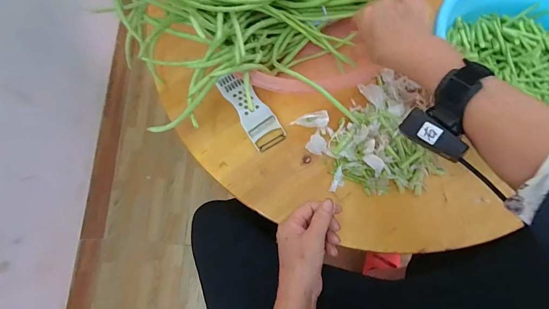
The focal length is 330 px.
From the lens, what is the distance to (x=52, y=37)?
836 mm

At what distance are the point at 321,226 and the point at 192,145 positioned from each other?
27.3cm

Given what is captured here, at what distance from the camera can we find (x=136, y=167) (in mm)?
1048

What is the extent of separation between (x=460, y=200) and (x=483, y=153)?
0.211 m

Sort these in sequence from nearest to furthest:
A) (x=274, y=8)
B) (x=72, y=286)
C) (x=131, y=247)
(x=274, y=8) < (x=72, y=286) < (x=131, y=247)

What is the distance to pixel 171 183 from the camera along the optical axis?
1.028 meters

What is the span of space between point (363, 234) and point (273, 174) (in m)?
0.170

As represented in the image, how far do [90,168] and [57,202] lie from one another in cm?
14.5

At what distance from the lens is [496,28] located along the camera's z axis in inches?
20.82

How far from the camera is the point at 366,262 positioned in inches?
35.87

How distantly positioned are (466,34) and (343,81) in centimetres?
20.8

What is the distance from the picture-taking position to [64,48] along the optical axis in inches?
34.56

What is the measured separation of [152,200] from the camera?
1.026 meters

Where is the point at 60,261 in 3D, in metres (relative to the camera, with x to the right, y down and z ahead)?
(-0.546, 0.274, 0.835)

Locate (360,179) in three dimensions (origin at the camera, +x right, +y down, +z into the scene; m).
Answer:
(0.137, 0.039, 0.518)

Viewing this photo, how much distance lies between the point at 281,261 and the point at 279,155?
202 millimetres

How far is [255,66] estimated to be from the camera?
438 millimetres

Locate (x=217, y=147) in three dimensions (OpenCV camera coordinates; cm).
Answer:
(-9.5, -1.1, 54.5)

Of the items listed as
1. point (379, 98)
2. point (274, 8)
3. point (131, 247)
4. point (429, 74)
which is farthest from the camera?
point (131, 247)

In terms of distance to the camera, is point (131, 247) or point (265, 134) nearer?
point (265, 134)

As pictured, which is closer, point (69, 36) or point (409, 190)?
point (409, 190)

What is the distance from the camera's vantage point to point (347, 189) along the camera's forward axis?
520 millimetres
